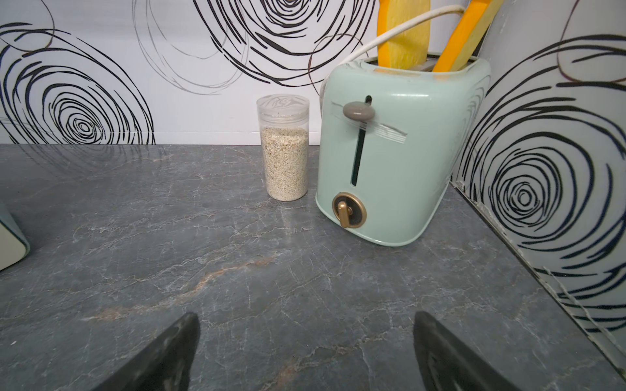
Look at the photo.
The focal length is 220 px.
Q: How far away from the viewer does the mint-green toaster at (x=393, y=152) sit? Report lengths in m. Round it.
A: ~0.18 m
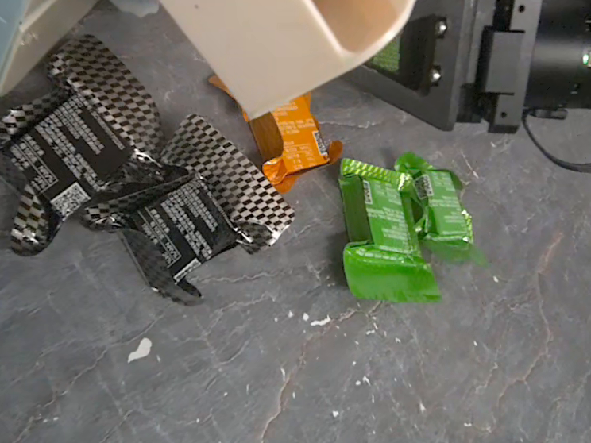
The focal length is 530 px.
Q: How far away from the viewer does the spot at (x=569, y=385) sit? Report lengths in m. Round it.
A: ~0.41 m
